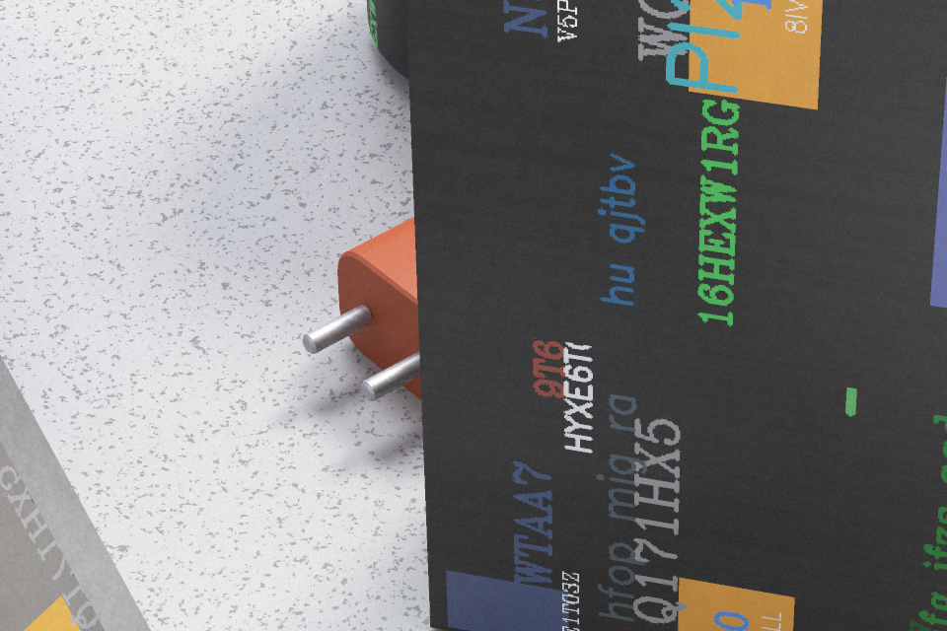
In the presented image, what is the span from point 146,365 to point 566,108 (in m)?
0.175

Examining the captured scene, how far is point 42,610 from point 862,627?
5.78 inches

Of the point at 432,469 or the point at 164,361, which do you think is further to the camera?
the point at 164,361

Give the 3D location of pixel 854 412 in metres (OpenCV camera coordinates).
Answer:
(0.065, 0.017, 0.643)

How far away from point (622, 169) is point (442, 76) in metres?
0.034

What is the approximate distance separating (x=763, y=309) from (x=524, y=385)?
0.162ft

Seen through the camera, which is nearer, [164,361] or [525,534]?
[525,534]

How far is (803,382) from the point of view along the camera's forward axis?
641mm

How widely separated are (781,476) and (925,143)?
0.261 ft

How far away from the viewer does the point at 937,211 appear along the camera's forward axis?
2.004ft

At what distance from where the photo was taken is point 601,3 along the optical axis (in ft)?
1.978

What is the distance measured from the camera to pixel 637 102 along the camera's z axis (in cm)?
61.3

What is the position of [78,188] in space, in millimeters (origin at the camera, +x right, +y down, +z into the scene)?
(-86, -27, 812)

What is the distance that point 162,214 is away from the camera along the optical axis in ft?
2.640

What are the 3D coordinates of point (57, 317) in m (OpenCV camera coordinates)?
(-0.086, 0.001, 0.778)

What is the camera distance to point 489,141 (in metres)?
0.627

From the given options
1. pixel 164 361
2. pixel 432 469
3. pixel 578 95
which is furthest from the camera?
pixel 164 361

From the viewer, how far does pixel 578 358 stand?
2.139 ft

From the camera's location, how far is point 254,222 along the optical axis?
80.2 cm

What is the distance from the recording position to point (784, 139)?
610 millimetres

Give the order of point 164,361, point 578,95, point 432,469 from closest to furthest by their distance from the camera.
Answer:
point 578,95
point 432,469
point 164,361

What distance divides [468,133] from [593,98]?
0.96 inches
